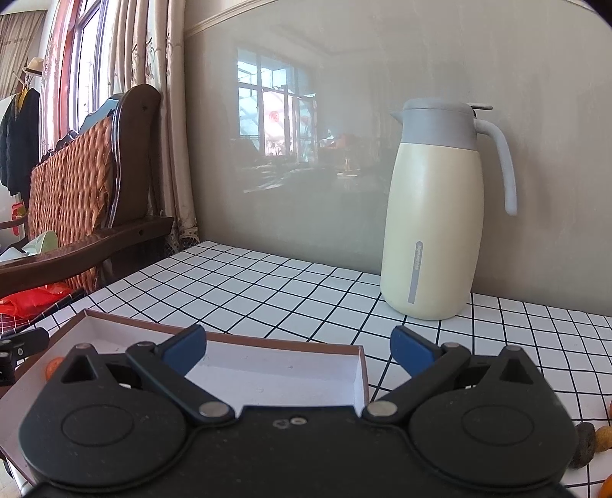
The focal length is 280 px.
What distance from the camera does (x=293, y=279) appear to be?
465 mm

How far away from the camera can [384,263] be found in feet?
1.232

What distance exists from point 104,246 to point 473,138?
0.639 meters

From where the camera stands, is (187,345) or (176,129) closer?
(187,345)

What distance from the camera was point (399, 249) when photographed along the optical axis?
33.6cm

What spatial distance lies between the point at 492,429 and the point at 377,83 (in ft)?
1.590

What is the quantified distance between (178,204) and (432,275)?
23.17 inches

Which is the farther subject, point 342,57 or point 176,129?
point 176,129

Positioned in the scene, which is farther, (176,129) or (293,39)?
(176,129)

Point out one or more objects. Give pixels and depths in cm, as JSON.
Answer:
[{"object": "cream jug", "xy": [432, 214], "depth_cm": 29.5}]

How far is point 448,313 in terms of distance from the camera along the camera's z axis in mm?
331

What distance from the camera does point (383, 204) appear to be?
1.510 ft

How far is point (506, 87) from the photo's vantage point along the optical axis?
0.940ft

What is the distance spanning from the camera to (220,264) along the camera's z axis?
52.8 cm

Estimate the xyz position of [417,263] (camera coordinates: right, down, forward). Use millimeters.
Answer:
(140, 4, 317)

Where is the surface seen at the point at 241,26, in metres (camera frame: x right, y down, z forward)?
(-0.125, -0.510, 0.460)

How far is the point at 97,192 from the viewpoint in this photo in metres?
0.545

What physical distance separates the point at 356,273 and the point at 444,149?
0.259m
